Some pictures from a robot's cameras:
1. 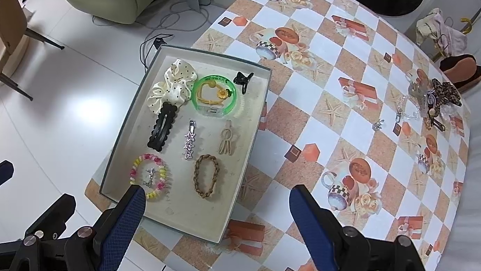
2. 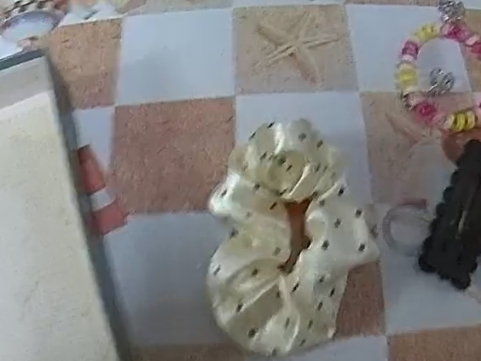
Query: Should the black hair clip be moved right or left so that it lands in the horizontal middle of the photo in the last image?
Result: left
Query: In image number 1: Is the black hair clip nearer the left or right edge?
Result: left
